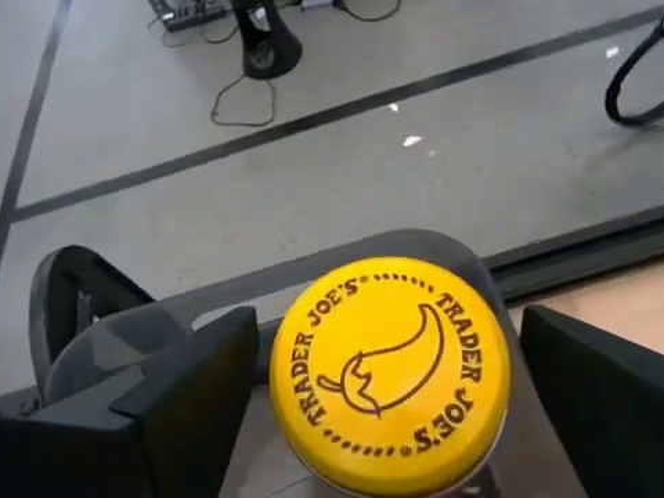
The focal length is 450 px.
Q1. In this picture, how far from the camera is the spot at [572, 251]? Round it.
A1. 19 centimetres

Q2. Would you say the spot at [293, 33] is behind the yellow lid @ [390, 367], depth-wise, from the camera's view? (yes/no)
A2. Yes

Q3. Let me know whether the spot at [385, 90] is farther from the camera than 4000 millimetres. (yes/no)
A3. No

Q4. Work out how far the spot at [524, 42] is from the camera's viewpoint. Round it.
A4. 158 centimetres

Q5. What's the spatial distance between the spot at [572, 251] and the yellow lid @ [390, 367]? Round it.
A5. 15 centimetres

